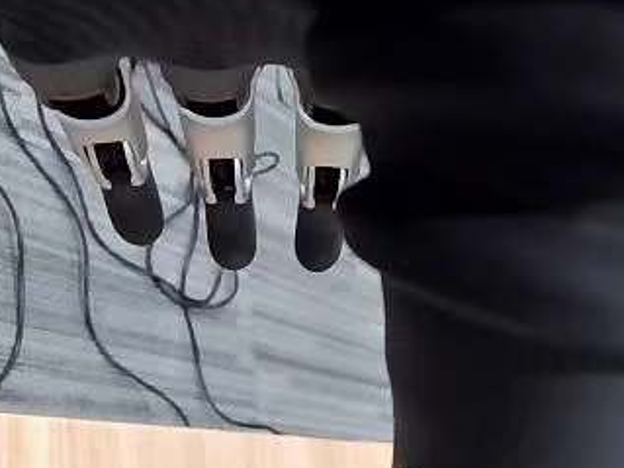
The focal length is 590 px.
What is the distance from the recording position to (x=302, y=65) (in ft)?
0.252

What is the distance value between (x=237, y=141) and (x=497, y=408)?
11.5cm

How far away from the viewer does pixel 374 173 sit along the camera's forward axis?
0.205 ft

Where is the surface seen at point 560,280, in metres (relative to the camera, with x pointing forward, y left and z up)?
(0.049, -0.021, -0.004)

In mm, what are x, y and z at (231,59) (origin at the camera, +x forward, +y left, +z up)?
(83, 10, 22)

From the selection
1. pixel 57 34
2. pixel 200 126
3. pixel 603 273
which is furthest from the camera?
pixel 200 126

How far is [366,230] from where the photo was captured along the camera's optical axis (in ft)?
0.203

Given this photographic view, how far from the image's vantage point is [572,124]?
0.050m

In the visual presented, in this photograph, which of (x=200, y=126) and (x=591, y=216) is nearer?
(x=591, y=216)

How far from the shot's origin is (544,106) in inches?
1.97

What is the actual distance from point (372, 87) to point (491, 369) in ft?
0.094

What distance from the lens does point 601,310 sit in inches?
1.87

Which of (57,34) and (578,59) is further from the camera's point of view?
(57,34)

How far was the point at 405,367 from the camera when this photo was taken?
60 mm

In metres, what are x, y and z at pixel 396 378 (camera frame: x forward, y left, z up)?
(0.063, -0.009, -0.016)

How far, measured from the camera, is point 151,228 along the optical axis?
179 millimetres

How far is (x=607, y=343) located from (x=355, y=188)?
0.098 feet

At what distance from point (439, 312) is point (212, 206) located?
0.131m

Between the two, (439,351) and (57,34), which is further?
(57,34)

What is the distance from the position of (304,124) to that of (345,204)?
0.083 m

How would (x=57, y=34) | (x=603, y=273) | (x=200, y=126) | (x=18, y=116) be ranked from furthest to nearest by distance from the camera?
(x=18, y=116)
(x=200, y=126)
(x=57, y=34)
(x=603, y=273)

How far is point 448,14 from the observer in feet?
0.173

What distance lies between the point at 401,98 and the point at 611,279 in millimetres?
25
